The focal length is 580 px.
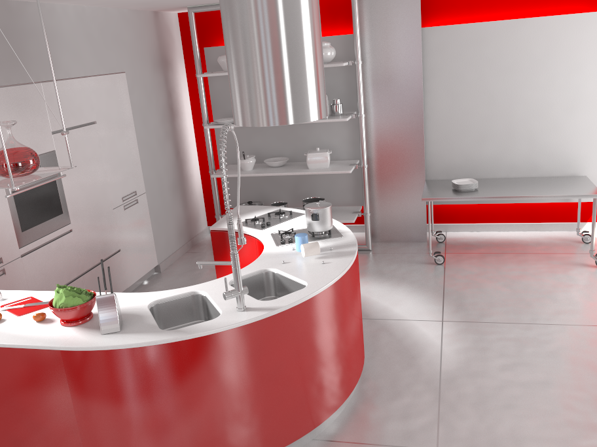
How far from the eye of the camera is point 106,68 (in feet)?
17.0

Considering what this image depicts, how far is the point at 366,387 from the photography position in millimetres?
3706

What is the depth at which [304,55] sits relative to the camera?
3.63 m

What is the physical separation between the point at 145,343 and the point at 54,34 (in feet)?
9.74

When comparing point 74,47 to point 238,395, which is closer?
point 238,395

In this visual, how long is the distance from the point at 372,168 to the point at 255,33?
284 centimetres

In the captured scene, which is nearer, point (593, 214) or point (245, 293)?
point (245, 293)

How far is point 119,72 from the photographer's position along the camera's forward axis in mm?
5382

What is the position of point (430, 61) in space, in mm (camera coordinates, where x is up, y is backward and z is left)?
(1603, -5712, -1305)

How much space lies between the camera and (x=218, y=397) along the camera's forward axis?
2838 mm

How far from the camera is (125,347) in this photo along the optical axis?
8.80 ft

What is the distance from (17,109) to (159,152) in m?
2.02

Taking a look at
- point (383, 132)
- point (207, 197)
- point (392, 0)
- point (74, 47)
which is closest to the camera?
point (74, 47)

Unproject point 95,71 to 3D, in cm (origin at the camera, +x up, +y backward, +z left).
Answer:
(131, -502, 175)

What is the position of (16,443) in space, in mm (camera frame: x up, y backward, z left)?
(-1122, -2991, 1435)

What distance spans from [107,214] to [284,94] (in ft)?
7.68

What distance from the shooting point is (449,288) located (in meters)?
5.03

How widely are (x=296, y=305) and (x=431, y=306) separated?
6.85 feet

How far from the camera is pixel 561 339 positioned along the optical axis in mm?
4047

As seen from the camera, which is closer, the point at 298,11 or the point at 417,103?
the point at 298,11

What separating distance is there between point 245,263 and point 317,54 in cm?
159

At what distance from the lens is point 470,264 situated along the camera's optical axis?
5514 millimetres

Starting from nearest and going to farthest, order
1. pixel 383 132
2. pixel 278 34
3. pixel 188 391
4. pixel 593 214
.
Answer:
pixel 188 391 → pixel 278 34 → pixel 593 214 → pixel 383 132
